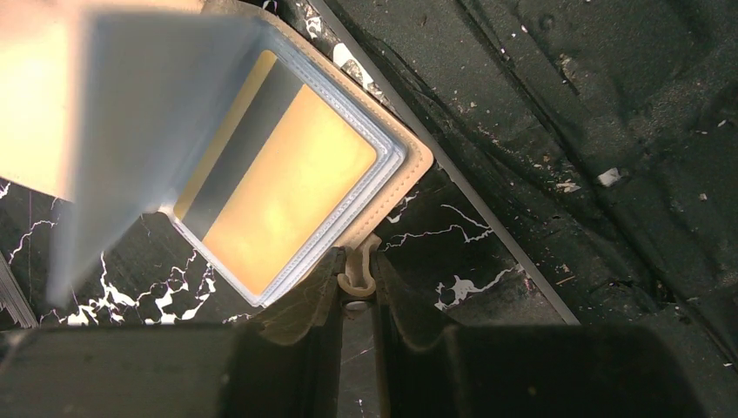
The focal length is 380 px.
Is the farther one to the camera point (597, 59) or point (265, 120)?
point (265, 120)

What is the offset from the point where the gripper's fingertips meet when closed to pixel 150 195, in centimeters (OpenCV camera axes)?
(-9.0, -2.5, 1.3)

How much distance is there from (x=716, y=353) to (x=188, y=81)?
0.697 feet

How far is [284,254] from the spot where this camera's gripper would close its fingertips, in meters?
0.030

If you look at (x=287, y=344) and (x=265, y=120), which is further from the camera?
(x=265, y=120)

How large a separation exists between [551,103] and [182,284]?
0.184 m

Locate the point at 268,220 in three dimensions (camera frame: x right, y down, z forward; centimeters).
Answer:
(-3.8, 0.3, 15.1)

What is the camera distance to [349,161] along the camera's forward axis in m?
0.133

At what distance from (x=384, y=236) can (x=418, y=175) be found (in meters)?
0.028

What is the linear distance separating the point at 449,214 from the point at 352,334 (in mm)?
72

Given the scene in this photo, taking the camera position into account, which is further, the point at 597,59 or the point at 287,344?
the point at 597,59

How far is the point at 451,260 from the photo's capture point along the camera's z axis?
0.142m

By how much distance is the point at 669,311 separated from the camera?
0.426 feet

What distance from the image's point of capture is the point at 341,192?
5.40 inches

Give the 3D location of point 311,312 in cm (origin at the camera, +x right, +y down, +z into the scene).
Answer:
(-1.1, 2.2, 8.4)

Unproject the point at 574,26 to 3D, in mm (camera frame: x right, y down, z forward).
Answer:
(62, -55, 109)

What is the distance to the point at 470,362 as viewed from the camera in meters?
0.031

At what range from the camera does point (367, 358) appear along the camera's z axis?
0.559 feet

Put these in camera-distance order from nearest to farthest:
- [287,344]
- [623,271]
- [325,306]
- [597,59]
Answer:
[287,344] → [325,306] → [597,59] → [623,271]

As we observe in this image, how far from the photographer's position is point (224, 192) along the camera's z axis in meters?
0.153

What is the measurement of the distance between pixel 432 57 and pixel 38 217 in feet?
0.763

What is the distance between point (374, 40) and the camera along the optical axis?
0.130 meters

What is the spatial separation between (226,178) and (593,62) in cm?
13.3

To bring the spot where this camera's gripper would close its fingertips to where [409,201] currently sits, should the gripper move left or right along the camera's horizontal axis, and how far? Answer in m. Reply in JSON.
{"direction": "right", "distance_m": 0.020}

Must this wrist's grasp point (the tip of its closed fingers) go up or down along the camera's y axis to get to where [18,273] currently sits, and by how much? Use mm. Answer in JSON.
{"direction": "down", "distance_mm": 22}

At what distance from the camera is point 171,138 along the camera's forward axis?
0.150 meters

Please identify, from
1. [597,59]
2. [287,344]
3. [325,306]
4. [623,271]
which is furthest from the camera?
[623,271]
